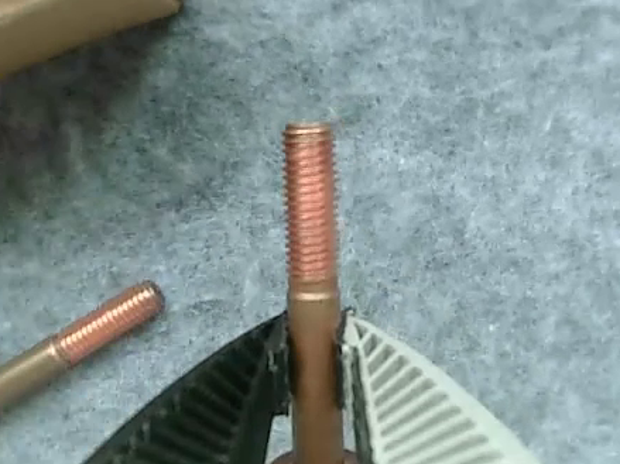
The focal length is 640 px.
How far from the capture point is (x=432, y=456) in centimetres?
9.0

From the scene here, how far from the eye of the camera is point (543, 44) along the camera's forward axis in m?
0.164

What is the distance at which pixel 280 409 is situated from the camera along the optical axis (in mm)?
122

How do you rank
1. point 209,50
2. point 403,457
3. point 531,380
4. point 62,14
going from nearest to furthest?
point 403,457, point 62,14, point 209,50, point 531,380

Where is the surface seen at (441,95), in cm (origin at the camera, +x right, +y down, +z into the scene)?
(3.4, -3.5, 16.4)

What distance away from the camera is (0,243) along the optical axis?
163 mm

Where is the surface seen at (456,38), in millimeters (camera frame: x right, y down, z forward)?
(37, -49, 162)

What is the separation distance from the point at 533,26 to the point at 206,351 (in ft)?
0.393

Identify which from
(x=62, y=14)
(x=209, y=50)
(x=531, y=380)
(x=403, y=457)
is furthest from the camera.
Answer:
(x=531, y=380)

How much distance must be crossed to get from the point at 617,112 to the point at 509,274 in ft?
0.167

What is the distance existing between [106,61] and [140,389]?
8.6cm

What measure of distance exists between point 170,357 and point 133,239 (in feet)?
0.109

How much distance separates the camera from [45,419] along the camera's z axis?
0.562 ft

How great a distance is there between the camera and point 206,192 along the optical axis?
0.540 ft

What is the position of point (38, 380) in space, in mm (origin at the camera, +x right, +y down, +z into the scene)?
(-68, 37, 162)

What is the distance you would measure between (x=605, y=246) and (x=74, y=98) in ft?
0.474

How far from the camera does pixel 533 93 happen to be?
0.166 m

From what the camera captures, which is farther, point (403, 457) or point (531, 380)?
point (531, 380)

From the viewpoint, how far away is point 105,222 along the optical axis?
164 millimetres

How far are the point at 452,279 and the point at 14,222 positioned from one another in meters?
0.115

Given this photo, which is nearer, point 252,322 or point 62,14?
point 62,14

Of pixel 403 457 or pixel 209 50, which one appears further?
pixel 209 50

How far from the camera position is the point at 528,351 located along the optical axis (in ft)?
0.584
